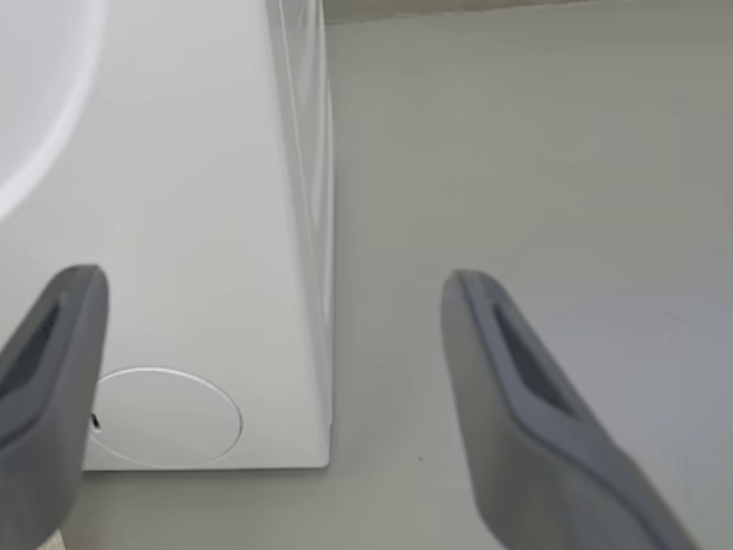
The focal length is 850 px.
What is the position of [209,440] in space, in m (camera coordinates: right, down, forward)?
(-0.100, 0.104, 0.550)

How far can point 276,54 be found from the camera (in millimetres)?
377

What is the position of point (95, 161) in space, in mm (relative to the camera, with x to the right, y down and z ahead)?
(-132, -54, 400)

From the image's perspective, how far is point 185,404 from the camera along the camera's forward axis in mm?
525

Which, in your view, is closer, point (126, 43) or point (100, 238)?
point (126, 43)

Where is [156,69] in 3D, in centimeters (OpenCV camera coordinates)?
(-9.4, -9.1, 36.7)

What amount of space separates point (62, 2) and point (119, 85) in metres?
0.046

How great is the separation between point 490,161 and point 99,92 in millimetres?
539

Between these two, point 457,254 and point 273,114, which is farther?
point 457,254

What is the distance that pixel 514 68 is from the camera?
993 millimetres

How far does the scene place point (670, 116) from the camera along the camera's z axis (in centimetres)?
89.7

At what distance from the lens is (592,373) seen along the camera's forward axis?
0.653 m

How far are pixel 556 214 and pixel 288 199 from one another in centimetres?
42.5

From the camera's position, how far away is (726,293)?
70.1cm

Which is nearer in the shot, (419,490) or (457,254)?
(419,490)

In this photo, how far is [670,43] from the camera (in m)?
1.011

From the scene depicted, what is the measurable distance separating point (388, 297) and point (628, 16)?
1.873 feet

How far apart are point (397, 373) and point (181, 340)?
216 mm

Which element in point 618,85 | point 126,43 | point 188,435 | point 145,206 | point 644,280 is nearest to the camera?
point 126,43

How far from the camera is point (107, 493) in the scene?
58.6 cm

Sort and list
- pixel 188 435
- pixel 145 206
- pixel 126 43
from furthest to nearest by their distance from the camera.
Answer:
1. pixel 188 435
2. pixel 145 206
3. pixel 126 43

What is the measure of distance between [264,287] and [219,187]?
6.9 cm

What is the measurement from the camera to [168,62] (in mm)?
364
